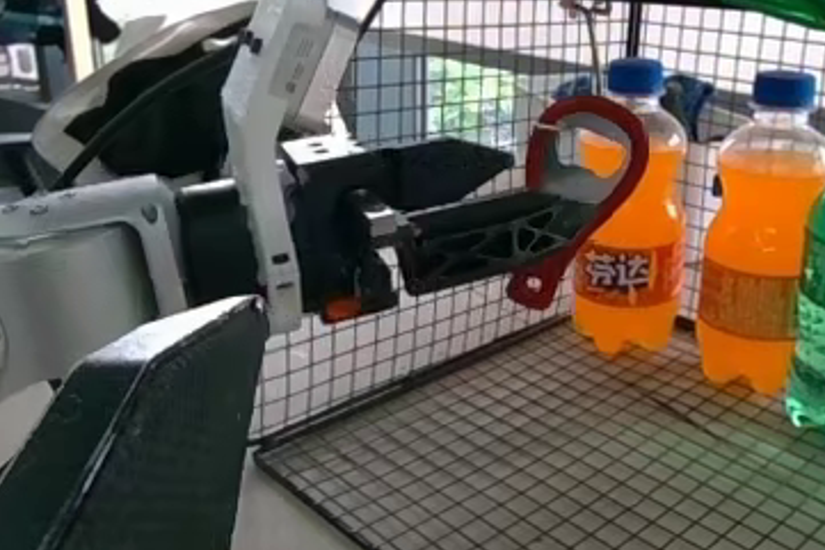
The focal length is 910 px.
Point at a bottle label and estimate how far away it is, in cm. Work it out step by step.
Pixel: (618, 277)
Opposite edges: (577, 275), (679, 275)
Size in the image = 679 − 577 = 102 px
Real size ≈ 5.5 cm
Depth = focal length × real size ÷ size in the image = 910 × 5.5 ÷ 102 = 49.1 cm
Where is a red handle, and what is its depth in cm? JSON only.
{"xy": [531, 286], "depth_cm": 37.6}
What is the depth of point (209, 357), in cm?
8.6
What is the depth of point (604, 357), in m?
0.50
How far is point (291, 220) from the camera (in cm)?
30.5
